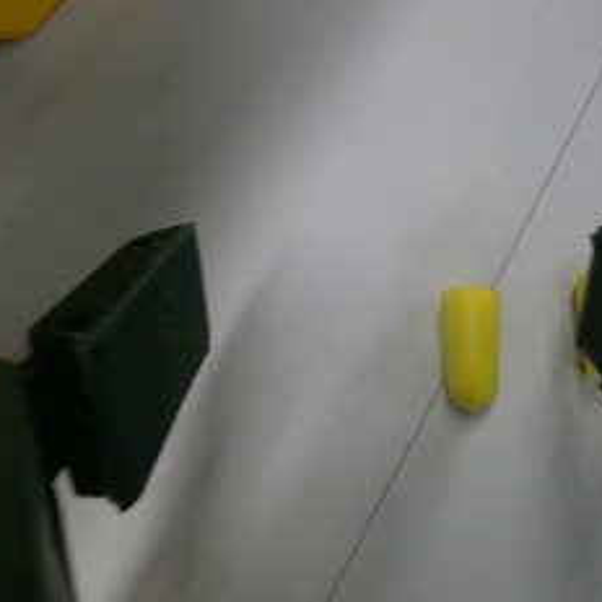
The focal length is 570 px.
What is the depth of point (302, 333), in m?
0.122
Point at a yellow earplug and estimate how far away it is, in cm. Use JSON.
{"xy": [468, 304], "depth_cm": 11.5}
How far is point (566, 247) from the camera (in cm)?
13.2
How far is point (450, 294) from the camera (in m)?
0.117
